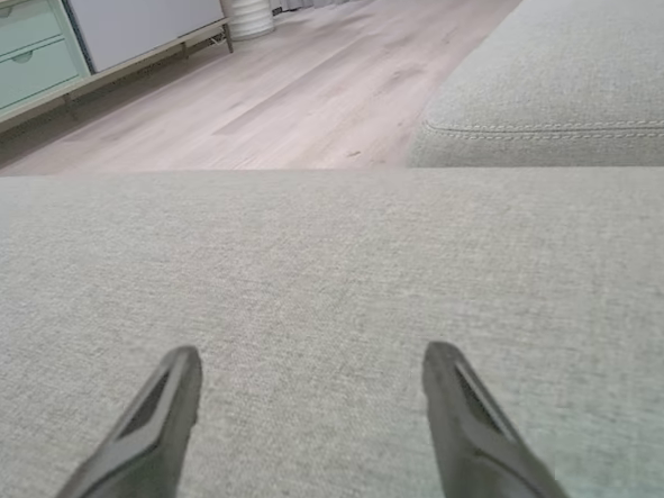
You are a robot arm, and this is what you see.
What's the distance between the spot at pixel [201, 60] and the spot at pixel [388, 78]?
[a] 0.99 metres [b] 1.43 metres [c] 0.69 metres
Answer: b
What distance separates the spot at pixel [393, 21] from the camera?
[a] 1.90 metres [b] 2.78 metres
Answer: b
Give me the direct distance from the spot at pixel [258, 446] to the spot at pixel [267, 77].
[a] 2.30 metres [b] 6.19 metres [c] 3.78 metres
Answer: a
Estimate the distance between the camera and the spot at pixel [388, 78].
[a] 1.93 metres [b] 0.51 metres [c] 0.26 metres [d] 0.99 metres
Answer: a
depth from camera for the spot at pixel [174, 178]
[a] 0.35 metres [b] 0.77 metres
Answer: a
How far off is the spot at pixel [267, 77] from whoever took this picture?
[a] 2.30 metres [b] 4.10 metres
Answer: a
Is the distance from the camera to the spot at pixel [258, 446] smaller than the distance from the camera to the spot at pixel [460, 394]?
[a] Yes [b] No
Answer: b
